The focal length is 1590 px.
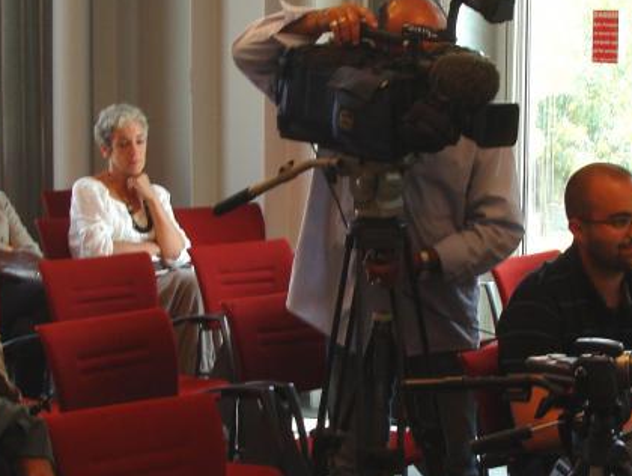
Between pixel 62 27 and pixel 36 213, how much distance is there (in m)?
0.91

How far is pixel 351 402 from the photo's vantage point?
150 inches

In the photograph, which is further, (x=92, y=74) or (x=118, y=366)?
(x=92, y=74)

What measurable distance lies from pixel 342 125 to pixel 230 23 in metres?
3.31

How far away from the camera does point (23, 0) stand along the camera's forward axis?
7.48m

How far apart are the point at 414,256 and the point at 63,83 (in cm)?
387

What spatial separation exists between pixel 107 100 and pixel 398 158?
4.12 m

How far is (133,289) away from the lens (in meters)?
5.10

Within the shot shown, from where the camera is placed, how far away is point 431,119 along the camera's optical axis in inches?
138

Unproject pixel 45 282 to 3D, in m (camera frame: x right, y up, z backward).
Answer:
(-0.83, -0.14, -4.95)

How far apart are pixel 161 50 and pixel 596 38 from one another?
7.36ft

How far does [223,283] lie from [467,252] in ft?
4.77

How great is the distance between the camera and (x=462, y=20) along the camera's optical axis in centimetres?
650

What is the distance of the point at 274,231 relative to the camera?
21.8 feet

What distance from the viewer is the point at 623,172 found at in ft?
11.8

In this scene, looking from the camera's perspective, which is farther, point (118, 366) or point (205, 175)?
point (205, 175)

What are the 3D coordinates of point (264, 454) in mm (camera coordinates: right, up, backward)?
(-137, -572, -4211)

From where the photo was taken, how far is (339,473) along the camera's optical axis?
389cm

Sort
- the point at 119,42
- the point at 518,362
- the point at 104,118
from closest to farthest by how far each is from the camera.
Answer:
the point at 518,362 < the point at 104,118 < the point at 119,42

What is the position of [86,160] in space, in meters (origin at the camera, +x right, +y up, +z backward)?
(-1.05, 0.36, -7.39)

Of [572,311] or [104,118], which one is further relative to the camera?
[104,118]

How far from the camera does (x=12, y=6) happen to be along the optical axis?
7442 mm

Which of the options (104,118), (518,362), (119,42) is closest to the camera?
(518,362)
